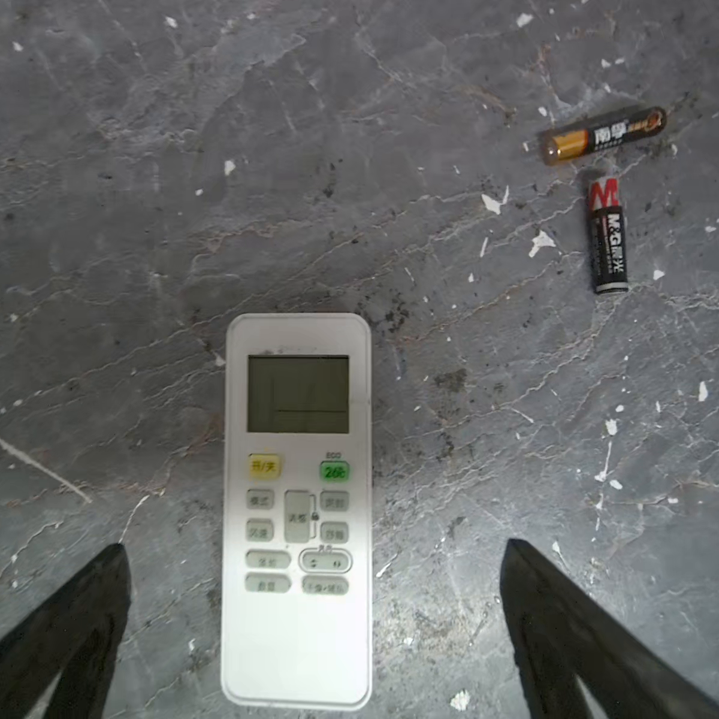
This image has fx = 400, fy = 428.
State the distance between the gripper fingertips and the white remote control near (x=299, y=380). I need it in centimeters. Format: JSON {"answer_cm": 6.9}
